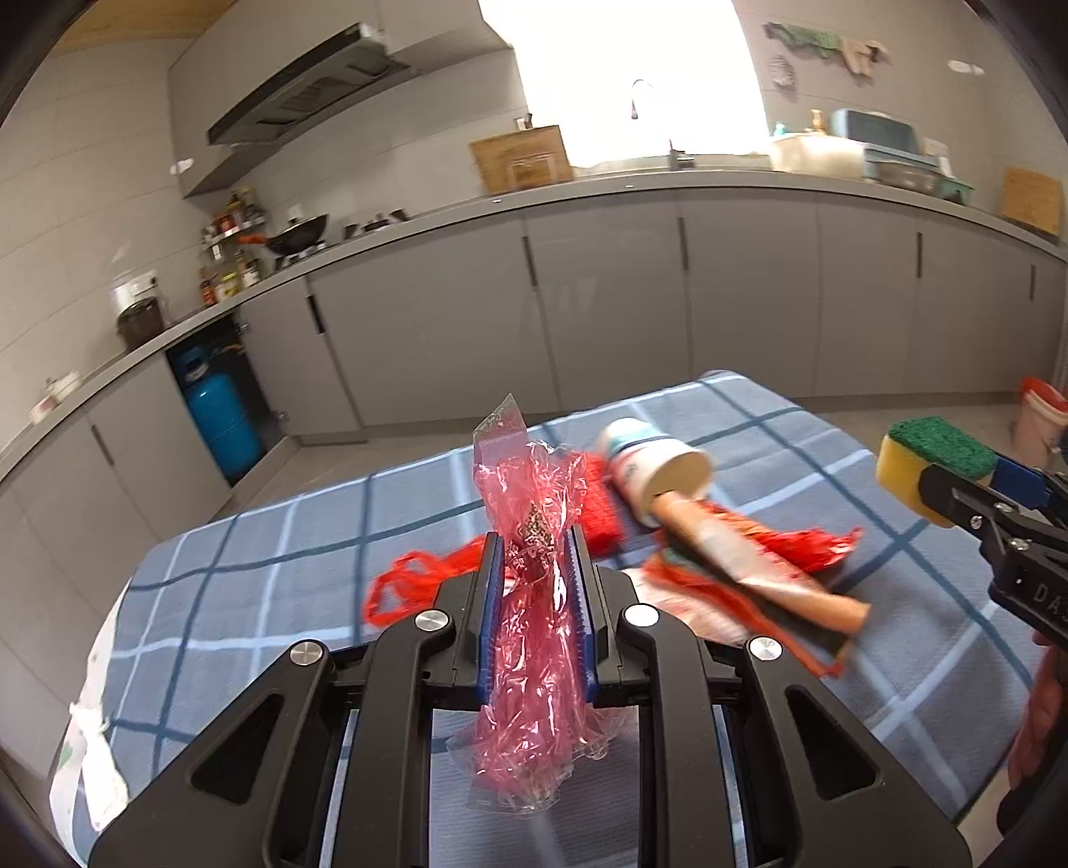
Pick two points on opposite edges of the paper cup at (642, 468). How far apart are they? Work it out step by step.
Physical size ≈ 6.3 cm
Edge pixels: (615, 485), (684, 443)
Size in pixels = √((684 − 615)² + (485 − 443)²) = 81 px
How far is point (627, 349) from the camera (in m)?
1.18
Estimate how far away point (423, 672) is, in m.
0.06
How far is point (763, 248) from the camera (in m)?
0.91
